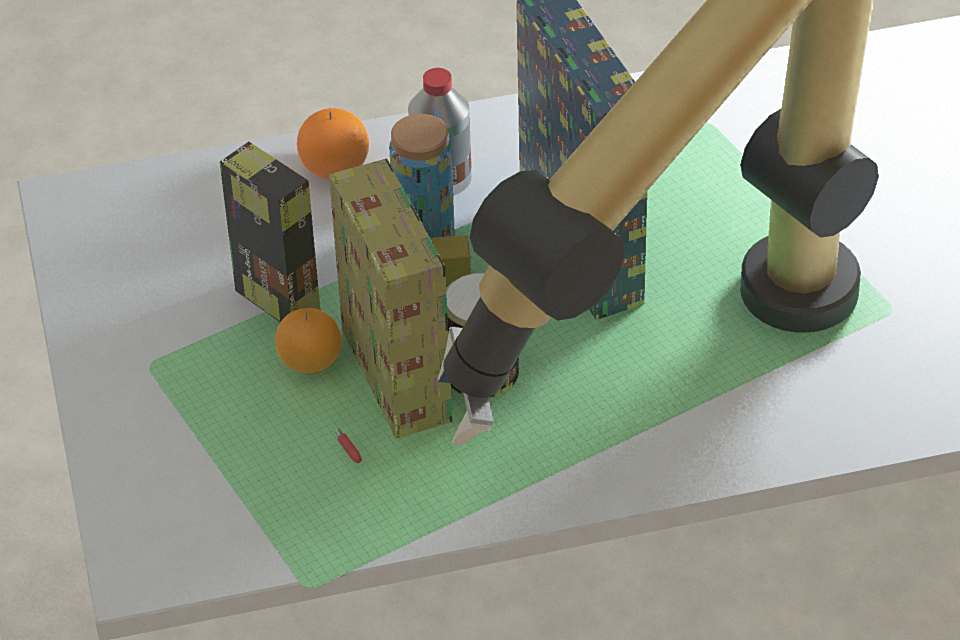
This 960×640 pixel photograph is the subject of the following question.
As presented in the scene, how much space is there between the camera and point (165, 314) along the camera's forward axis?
2.895 metres

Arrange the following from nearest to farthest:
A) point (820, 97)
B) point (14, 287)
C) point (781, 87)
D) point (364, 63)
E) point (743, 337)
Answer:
1. point (820, 97)
2. point (743, 337)
3. point (781, 87)
4. point (14, 287)
5. point (364, 63)

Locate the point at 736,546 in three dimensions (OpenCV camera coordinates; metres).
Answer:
(0.325, 0.287, 3.587)

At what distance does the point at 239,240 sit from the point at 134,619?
0.426 metres

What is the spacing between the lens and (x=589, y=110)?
2.690 metres

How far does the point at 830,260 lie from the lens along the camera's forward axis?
2.827 meters

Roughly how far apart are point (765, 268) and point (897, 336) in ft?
0.490

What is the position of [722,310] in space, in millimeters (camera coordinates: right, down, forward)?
(247, -10, 2880)

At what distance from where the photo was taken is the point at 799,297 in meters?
2.841

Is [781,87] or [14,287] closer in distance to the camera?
[781,87]

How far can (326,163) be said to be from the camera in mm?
2984

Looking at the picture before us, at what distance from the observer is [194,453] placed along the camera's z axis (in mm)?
2763

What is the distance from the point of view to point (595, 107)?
2.683m

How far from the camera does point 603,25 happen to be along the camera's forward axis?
169.09 inches

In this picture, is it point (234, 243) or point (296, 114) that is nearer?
point (234, 243)

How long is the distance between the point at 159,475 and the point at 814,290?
0.680 metres

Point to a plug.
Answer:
[348, 446]

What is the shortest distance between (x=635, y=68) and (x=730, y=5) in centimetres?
174.5
